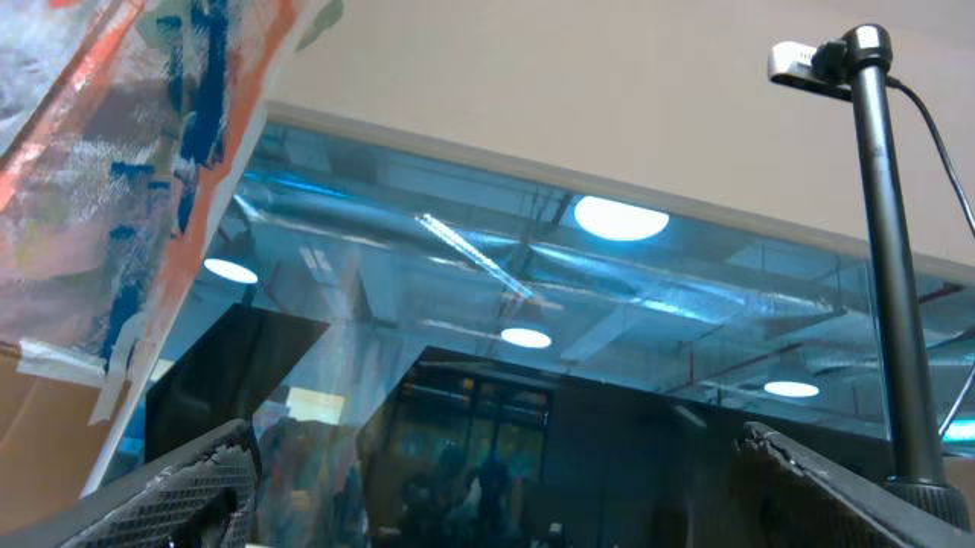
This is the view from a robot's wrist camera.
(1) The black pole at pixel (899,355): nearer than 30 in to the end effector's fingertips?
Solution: Yes
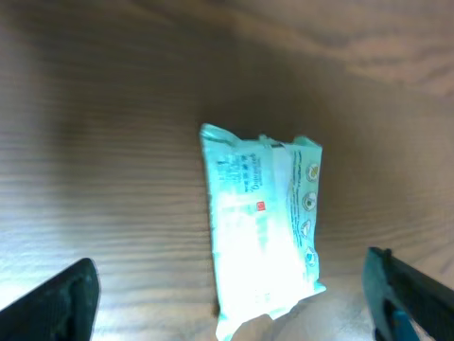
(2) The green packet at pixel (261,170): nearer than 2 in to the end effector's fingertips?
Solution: No
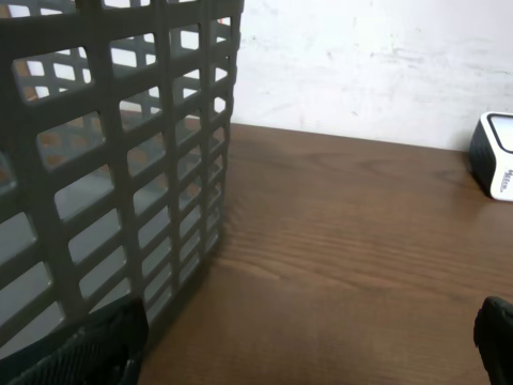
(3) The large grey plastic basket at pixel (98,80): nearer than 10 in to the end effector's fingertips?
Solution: Yes
